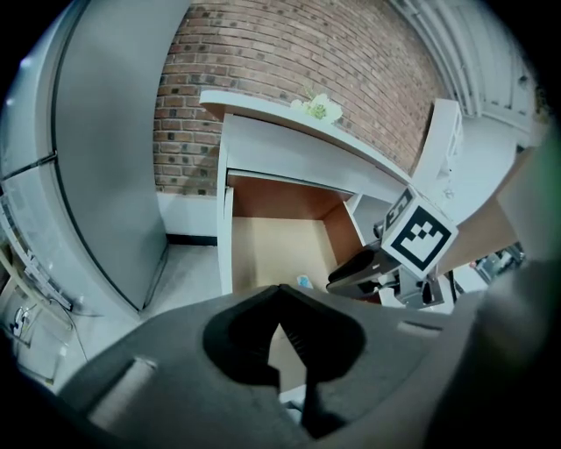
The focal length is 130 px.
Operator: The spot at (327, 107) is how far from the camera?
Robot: About 22.1 centimeters from the camera.
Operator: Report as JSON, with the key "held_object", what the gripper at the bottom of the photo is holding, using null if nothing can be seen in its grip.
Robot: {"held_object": null}
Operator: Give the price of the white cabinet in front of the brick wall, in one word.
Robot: Unknown
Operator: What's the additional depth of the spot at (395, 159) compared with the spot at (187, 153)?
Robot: Close to 38.9 centimeters.
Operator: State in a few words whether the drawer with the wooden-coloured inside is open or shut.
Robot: It is open.
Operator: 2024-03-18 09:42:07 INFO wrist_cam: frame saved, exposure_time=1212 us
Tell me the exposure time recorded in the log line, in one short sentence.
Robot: The exposure time was 1212 us.
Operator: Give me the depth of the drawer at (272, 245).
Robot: That's 31.4 centimeters.
